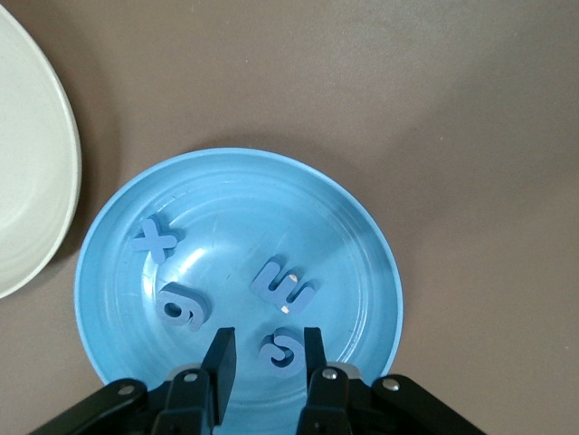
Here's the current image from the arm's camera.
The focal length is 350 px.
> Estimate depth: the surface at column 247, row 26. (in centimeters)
Approximately 20.1 centimeters.
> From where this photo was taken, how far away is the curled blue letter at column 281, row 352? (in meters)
Approximately 0.232 meters.
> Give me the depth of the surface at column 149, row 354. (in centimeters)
Approximately 23.7 centimeters.
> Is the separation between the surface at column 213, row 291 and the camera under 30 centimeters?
Yes.
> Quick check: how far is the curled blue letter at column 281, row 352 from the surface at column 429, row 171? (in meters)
Approximately 0.150 meters.
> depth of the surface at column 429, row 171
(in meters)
Approximately 0.215 meters.
